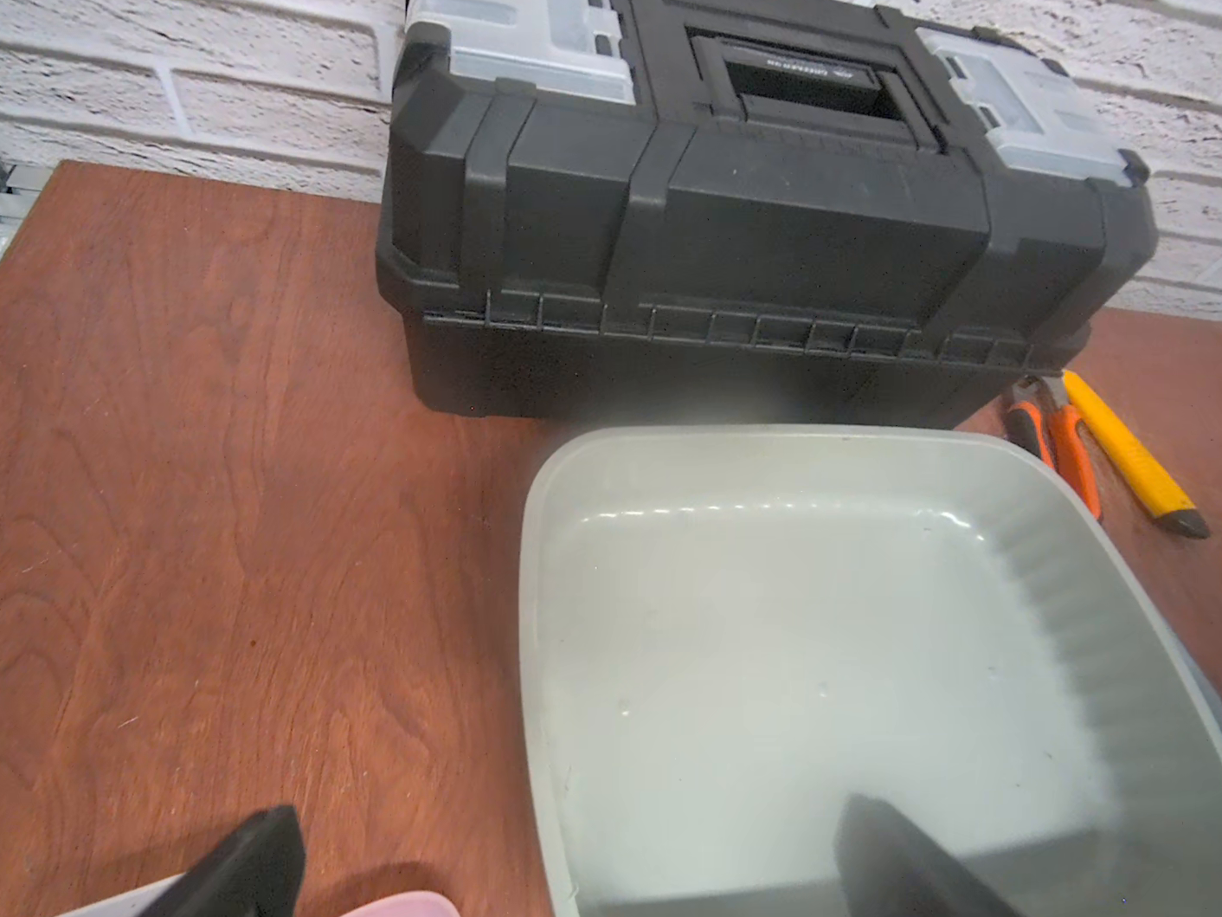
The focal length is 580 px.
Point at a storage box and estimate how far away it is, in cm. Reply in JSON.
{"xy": [746, 203], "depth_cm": 26.2}
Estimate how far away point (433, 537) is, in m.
0.339
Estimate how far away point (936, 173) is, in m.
0.278
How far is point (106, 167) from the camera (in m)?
0.435
